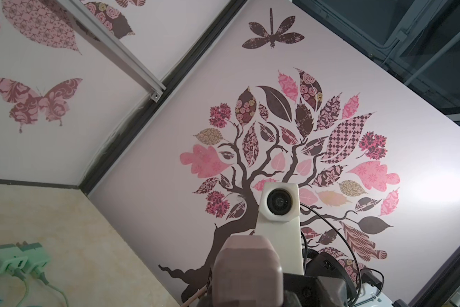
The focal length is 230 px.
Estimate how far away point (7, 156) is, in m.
0.578
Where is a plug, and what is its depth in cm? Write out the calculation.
Location: (4, 258)
Endpoints: (2, 245), (6, 271)
Span in pixels = √((6 − 2)² + (271 − 245)²) = 26 px
Physical span ≈ 4.4 cm
Distance = focal length × physical span ÷ span in pixels = 230 × 4.4 ÷ 26 = 38.9 cm
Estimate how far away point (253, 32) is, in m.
0.824
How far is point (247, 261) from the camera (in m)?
0.084
